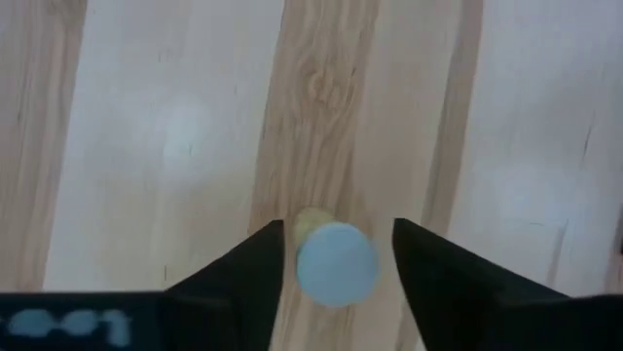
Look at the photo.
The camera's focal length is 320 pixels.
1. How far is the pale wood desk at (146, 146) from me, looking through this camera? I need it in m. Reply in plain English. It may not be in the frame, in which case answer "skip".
The range from the camera to the pale wood desk at (146, 146) is 0.151 m.
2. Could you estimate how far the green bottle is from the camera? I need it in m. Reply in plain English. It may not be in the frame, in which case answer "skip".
skip
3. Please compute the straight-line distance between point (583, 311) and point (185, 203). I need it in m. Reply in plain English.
From point (583, 311) to point (185, 203) it is 0.152 m.
